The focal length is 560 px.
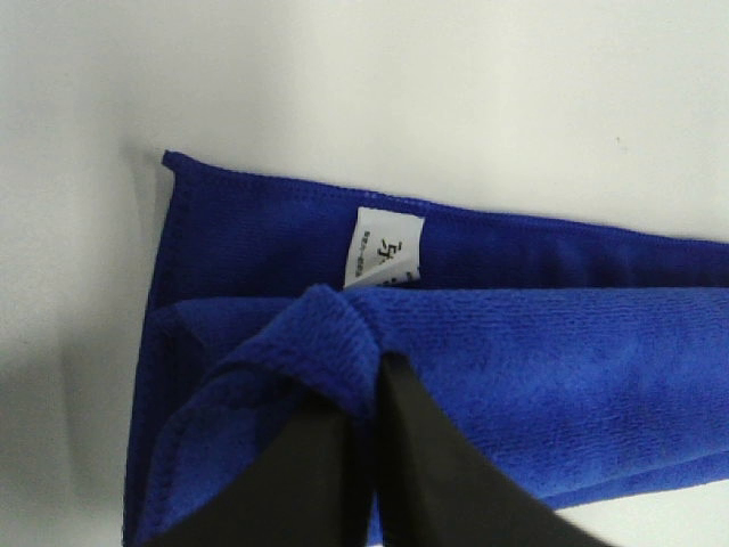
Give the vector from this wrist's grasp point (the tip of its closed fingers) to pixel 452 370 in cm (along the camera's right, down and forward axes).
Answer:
(2.2, -0.3, 1.3)

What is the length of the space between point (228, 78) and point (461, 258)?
97 mm

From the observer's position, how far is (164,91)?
0.520 ft

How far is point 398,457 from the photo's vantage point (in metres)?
0.08

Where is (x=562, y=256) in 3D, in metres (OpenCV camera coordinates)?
(0.076, 0.003, 0.215)

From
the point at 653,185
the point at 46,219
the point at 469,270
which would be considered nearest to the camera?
the point at 46,219

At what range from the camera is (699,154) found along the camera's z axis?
247 millimetres

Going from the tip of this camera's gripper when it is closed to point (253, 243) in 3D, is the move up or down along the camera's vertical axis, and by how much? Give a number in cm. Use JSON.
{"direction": "up", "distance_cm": 3.3}

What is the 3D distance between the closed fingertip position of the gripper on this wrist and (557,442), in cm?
6.4

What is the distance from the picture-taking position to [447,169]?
0.643ft

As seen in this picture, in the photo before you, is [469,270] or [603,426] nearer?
[603,426]

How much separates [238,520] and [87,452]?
4.45 inches

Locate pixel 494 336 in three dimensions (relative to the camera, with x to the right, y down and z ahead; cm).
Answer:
(3.4, 2.2, 14.2)

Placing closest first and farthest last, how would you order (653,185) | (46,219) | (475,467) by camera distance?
(475,467) → (46,219) → (653,185)

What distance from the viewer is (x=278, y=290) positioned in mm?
171

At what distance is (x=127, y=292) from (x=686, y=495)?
0.25 m

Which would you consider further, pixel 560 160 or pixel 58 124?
pixel 560 160

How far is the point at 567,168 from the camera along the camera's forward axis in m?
0.22

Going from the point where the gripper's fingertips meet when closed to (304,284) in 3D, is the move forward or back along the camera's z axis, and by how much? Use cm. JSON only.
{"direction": "forward", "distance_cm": 5.3}

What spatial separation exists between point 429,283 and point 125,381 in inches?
3.90

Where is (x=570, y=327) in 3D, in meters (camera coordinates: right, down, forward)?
(0.058, 0.022, 0.157)

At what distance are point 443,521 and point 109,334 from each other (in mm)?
121

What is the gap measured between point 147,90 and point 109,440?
9.7 cm

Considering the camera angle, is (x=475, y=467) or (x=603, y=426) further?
(x=603, y=426)

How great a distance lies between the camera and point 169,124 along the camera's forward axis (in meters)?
0.16

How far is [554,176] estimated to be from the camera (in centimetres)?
21.5

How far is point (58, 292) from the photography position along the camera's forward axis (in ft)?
0.49
